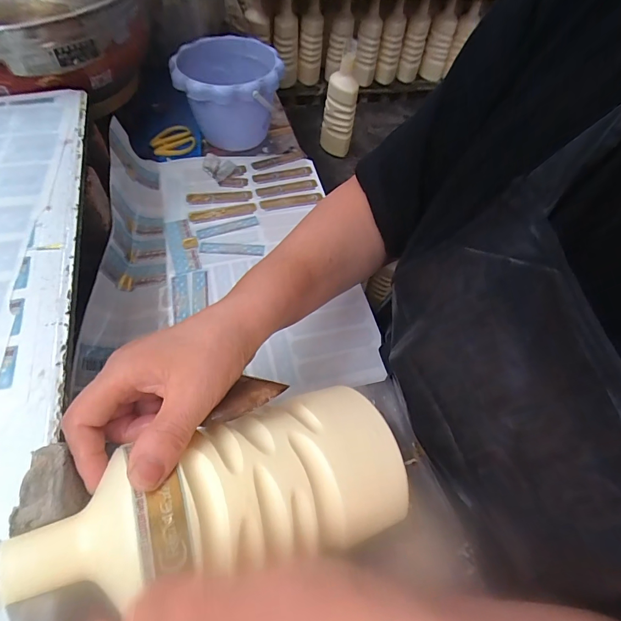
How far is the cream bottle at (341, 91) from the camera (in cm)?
96.7
